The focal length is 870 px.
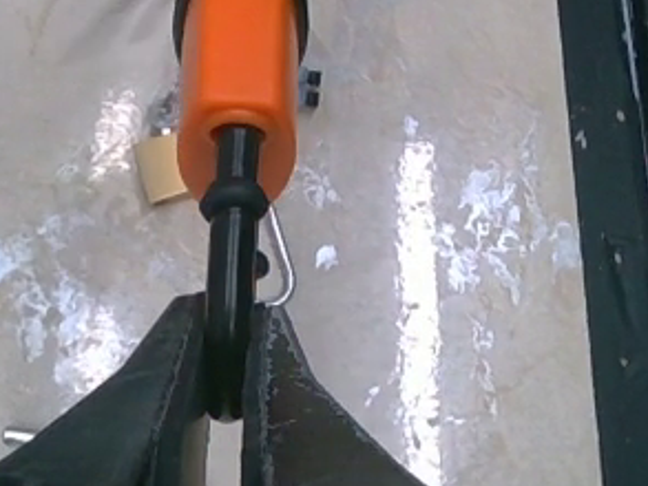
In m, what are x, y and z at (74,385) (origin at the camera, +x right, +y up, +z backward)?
(-0.094, -0.053, -0.323)

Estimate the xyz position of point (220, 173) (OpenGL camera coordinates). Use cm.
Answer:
(-1.6, 1.1, -13.2)

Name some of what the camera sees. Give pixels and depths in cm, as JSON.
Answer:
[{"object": "orange padlock", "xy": [244, 60], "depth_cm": 13.0}]

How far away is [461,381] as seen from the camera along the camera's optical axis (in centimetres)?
34.4

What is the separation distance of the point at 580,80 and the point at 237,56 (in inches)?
11.66

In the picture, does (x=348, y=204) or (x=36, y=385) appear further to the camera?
(x=348, y=204)

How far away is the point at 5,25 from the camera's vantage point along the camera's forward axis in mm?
360

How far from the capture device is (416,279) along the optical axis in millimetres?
353

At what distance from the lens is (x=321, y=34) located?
1.243 ft

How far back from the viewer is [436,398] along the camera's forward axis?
341 mm

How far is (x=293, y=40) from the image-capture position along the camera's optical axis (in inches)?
5.47

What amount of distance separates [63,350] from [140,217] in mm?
60

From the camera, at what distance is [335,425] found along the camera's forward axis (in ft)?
0.31

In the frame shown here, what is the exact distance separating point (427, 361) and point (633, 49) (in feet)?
0.59

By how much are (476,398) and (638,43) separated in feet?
0.61

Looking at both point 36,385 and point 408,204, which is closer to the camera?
point 36,385

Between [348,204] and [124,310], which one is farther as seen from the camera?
[348,204]

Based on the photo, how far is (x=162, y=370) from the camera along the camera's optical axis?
0.11 metres
